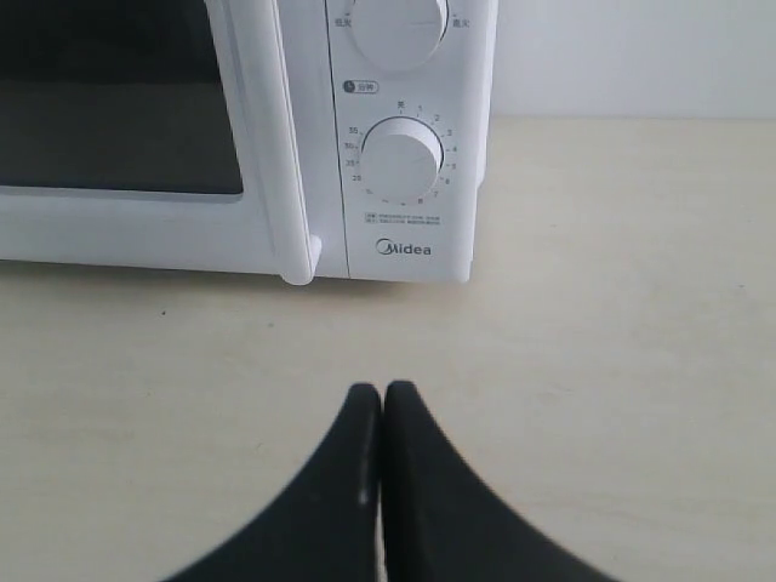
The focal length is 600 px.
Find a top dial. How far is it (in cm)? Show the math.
Location: (397, 33)
Endpoints: (354, 35), (443, 35)
Apparent span = 443 - 354 = 89 px
Real span ≈ 4.3 cm
Depth = focal length * real span / apparent span = 600 * 4.3 / 89 = 29.0 cm
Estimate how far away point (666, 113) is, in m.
0.637
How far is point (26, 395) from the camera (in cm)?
35.6
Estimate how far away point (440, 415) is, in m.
0.332
